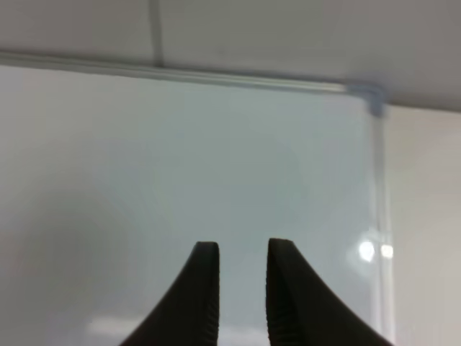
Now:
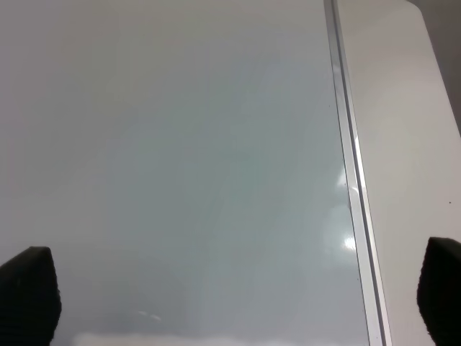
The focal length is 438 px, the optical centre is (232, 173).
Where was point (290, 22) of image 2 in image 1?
[316, 148]
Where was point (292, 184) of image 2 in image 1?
out of view
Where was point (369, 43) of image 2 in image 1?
[414, 178]
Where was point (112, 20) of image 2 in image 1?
[102, 156]
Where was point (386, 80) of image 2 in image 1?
[434, 237]
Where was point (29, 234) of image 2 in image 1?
out of view
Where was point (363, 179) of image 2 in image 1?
out of view
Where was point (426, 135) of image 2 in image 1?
out of view
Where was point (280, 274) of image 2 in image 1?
out of view
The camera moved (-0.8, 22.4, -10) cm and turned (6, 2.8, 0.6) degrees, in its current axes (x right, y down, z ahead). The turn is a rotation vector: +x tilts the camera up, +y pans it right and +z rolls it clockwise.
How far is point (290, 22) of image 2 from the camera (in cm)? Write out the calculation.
Same point in image 1: (316, 148)
Lens distortion: small
With the camera's turn undone = (316, 148) rotated by (-6, -2.8, -0.6) degrees = (294, 193)
Shift in y = 193 - 22 = 171 px
Pixels from centre = 193 - 173 = 20 px
Depth = (focal length · move down - pixels from centre · move ahead) / shift = (438 · 22.4 - 20 · (-10)) / 171 = (9811.2 - (-200)) / 171 = 10011.2 / 171 = 58.5 cm
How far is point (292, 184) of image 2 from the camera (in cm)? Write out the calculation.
Same point in image 1: out of view, so can't triangulate
Estimated depth ≈ 44.8 cm
